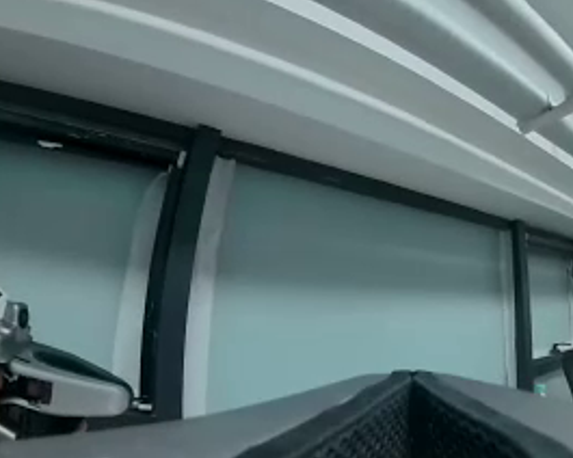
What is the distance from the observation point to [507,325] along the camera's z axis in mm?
1430

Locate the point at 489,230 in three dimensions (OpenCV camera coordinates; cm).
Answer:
(108.0, 1.7, 153.3)

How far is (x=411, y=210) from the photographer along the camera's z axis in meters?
1.402

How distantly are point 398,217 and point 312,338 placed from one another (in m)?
0.627

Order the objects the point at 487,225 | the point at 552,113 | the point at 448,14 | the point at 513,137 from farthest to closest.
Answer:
the point at 487,225, the point at 513,137, the point at 552,113, the point at 448,14

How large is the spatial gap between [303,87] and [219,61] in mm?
250

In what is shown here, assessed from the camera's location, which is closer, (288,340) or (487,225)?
(288,340)

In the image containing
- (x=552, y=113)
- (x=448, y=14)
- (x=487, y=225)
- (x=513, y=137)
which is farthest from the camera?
(x=487, y=225)

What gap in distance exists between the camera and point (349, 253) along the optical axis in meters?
1.272

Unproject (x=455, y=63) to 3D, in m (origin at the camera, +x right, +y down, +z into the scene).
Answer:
(0.473, -0.510, 0.820)

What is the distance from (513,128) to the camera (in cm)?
108.2

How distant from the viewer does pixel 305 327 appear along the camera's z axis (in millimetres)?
1175

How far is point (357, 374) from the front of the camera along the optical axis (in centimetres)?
118.6

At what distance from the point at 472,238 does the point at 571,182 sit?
0.709m

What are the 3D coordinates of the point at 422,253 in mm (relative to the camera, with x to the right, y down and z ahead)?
(594, 119, 1373)

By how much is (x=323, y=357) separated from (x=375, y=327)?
0.241 meters

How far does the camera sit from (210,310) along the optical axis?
1099 millimetres

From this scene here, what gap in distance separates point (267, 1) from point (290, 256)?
815 mm

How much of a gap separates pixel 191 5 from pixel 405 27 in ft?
1.966

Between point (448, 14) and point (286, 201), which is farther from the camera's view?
point (286, 201)

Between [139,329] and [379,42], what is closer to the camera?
[379,42]

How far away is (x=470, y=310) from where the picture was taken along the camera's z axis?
139.5cm

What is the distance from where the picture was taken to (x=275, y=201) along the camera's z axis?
1.226 meters
